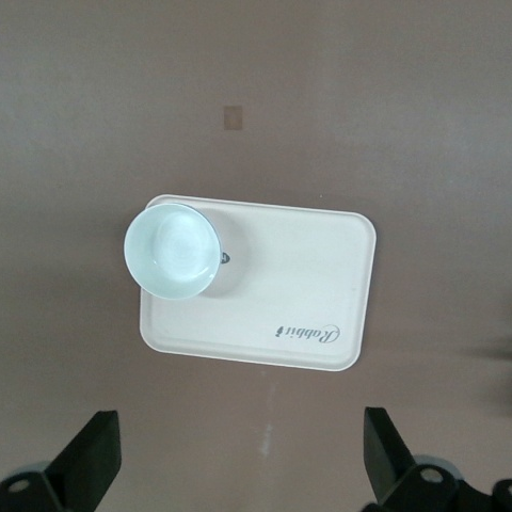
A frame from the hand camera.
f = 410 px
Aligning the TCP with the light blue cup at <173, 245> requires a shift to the left.
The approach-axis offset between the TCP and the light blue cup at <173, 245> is 390 millimeters.
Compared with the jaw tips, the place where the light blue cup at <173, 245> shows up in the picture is higher.
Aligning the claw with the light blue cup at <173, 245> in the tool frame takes 119 millimeters to the left and 48 millimeters up.
